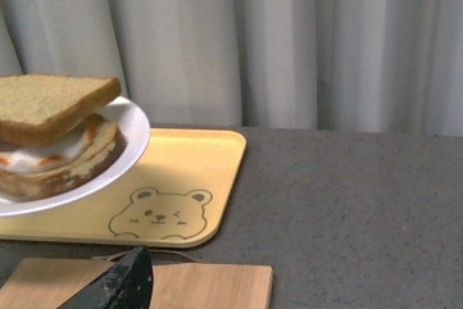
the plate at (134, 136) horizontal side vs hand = Left
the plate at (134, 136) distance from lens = 481 mm
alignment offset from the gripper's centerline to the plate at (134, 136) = Left: 175 mm / down: 164 mm
